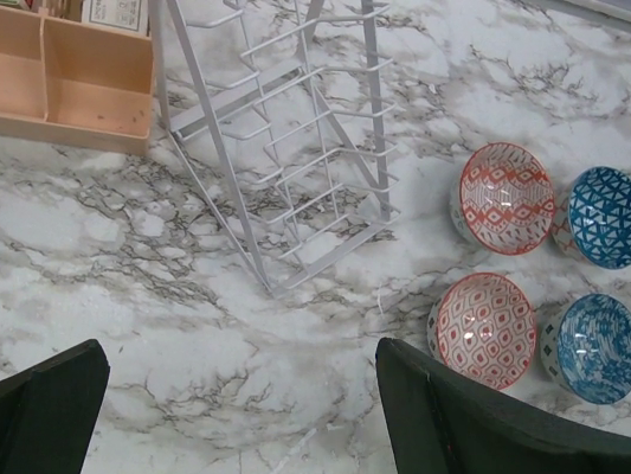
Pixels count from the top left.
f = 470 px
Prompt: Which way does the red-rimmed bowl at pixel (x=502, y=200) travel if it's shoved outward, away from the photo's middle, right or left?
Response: Right

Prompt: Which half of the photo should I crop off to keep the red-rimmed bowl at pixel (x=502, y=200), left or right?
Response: Left

